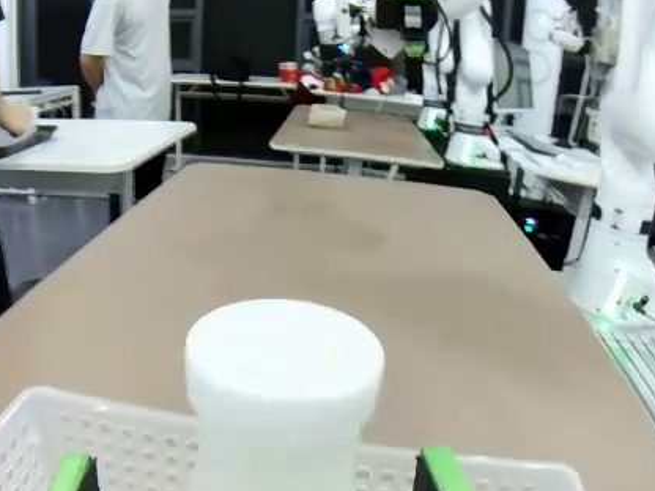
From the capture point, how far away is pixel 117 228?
0.705 meters

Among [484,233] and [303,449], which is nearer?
[303,449]

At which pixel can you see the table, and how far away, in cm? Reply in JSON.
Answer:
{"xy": [388, 257], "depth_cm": 70.4}

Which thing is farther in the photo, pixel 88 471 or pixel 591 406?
pixel 591 406

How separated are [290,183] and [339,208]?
158 millimetres

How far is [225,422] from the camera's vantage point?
4.88 inches

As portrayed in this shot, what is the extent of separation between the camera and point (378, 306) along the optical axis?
22.44 inches

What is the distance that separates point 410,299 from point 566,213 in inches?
98.42

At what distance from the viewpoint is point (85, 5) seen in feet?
14.952

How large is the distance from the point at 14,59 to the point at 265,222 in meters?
4.999

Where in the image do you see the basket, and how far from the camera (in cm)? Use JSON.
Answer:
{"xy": [151, 439], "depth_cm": 26.1}

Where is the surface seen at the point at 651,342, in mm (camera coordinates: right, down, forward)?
(567, 151, 873)

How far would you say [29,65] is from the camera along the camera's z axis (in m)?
4.723

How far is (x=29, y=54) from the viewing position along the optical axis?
4686 millimetres

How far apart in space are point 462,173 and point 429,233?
1267mm

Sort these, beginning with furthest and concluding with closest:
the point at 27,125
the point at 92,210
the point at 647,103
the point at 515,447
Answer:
the point at 92,210
the point at 27,125
the point at 647,103
the point at 515,447

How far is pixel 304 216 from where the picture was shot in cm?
82.6

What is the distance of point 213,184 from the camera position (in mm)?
944

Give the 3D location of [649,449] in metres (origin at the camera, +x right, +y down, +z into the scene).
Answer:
(0.264, 0.154, 0.388)
